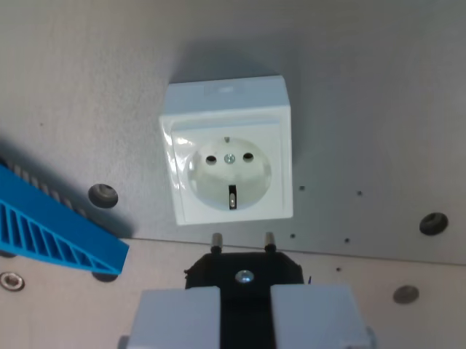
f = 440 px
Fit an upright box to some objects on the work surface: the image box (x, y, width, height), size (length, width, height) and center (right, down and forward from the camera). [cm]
1. white power socket: [160, 76, 133, 149]; [6.0, 5.9, 5.2]; [-0.2, -1.5, 23.3] cm

